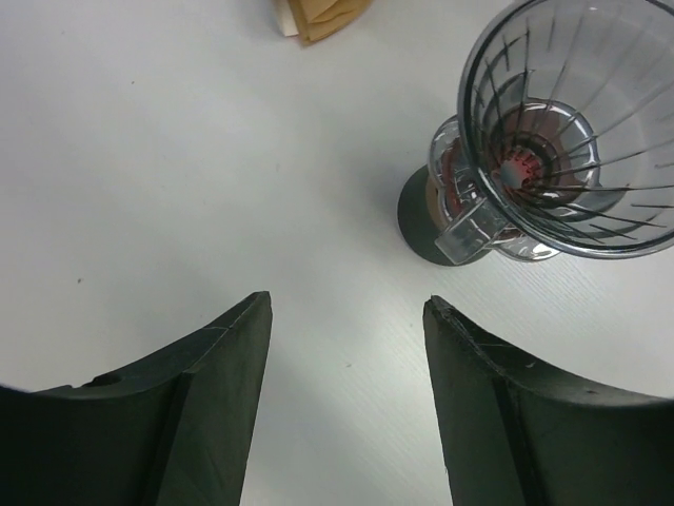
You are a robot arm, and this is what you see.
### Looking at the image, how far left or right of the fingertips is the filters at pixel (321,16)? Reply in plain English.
About 0.022 metres to the left, I think.

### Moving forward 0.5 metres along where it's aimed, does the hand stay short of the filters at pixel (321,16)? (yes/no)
No.

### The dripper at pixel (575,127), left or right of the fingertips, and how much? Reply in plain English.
Maybe 0.112 metres to the right.

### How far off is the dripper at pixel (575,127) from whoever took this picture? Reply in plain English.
It's 0.198 metres away.

